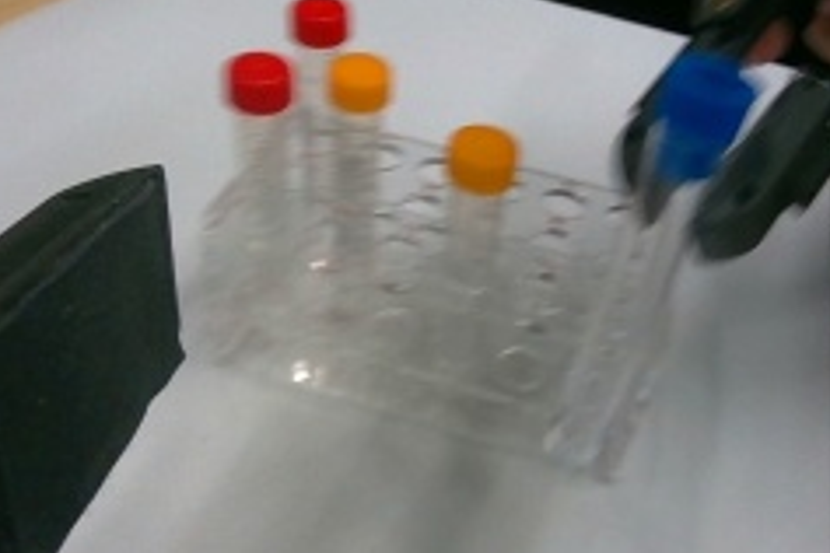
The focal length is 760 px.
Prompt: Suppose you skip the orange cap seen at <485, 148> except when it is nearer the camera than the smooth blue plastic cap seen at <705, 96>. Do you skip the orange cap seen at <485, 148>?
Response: yes

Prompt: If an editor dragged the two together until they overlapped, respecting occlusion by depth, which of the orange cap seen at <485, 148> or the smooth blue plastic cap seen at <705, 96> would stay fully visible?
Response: the smooth blue plastic cap

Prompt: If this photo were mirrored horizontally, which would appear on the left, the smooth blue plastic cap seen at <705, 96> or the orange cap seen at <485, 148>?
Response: the smooth blue plastic cap

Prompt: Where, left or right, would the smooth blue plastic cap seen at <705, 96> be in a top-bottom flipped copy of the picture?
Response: right

